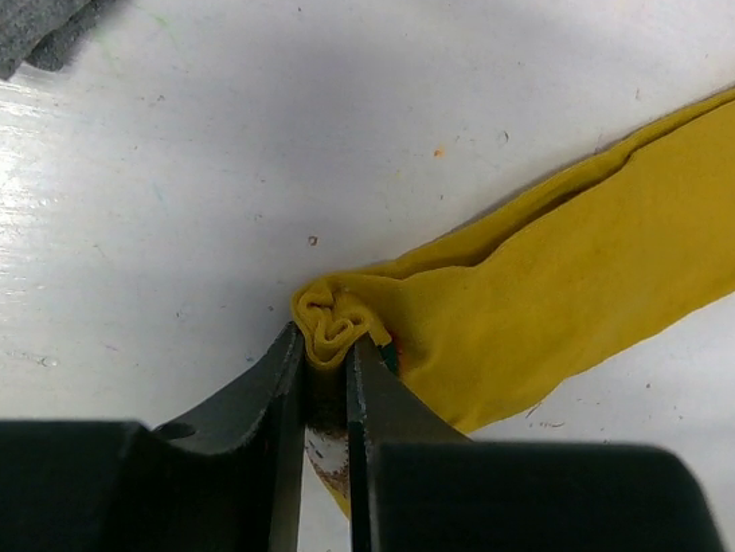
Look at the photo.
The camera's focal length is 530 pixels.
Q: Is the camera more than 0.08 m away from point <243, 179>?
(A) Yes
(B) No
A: (A) Yes
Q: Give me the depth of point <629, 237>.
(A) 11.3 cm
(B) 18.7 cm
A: (B) 18.7 cm
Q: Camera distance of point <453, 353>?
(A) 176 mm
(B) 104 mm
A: (A) 176 mm
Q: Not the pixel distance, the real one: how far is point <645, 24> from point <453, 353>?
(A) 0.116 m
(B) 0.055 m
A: (A) 0.116 m
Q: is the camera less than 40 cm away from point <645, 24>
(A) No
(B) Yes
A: (B) Yes
